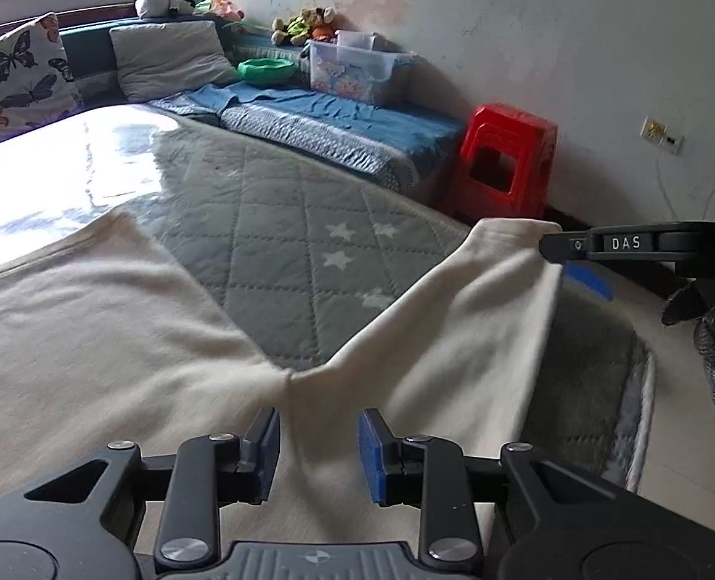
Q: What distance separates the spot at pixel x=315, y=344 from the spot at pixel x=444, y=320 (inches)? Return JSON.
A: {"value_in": 2.6}
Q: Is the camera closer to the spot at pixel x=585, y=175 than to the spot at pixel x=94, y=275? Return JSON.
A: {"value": false}
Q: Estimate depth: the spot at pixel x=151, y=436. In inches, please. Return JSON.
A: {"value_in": 6.5}
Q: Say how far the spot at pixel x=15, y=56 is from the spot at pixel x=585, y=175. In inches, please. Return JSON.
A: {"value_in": 92.9}
